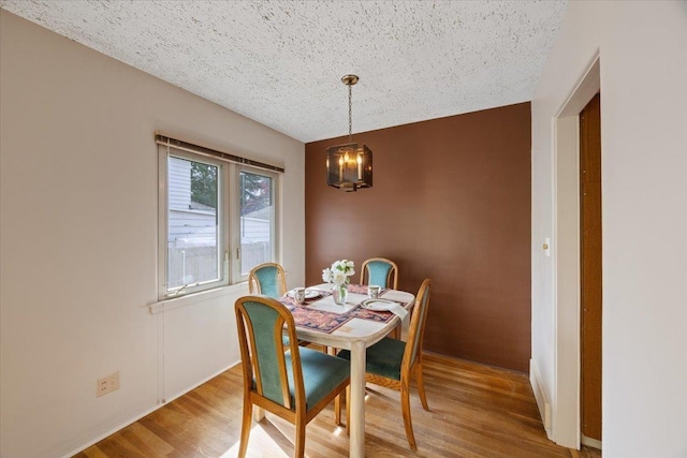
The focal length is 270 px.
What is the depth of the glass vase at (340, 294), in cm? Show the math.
Edges: (340, 284), (340, 305)
Actual span: about 15.4 cm
Span in pixels = 305 - 284 = 21 px
Depth = focal length * actual span / span in pixels = 270 * 15.4 / 21 = 198.0 cm
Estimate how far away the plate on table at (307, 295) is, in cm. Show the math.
Edges: (285, 294), (322, 294)
Actual span: about 30.7 cm
Span in pixels = 322 - 285 = 37 px
Depth = focal length * actual span / span in pixels = 270 * 30.7 / 37 = 224.0 cm
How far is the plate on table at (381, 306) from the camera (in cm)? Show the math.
Edges: (360, 304), (397, 304)
Actual span: about 26.6 cm
Span in pixels = 397 - 360 = 37 px
Depth = focal length * actual span / span in pixels = 270 * 26.6 / 37 = 194.1 cm
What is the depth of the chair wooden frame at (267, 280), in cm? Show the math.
Edges: (247, 279), (286, 280)
Actual span: about 34.3 cm
Span in pixels = sqrt((286 - 247)^2 + (280 - 279)^2) = 39 px
Depth = focal length * actual span / span in pixels = 270 * 34.3 / 39 = 237.5 cm
